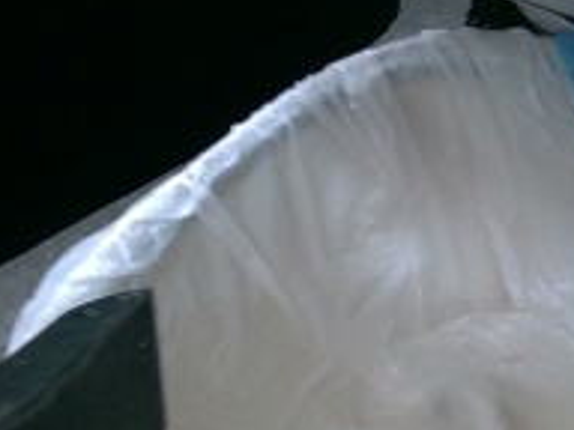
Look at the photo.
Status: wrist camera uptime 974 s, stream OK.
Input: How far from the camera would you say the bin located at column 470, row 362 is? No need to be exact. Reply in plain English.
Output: I'd estimate 11 inches.
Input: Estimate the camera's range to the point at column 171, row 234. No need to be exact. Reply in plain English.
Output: That's 7 inches.
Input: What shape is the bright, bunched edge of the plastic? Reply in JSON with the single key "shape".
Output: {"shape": "curved"}
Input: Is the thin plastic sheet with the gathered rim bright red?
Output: No, it's whitish and translucent.
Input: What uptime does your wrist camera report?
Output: 974 s
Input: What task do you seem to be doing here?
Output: The task isn't certain, but you may be reaching into or dropping something into a container lined with a plastic bag.
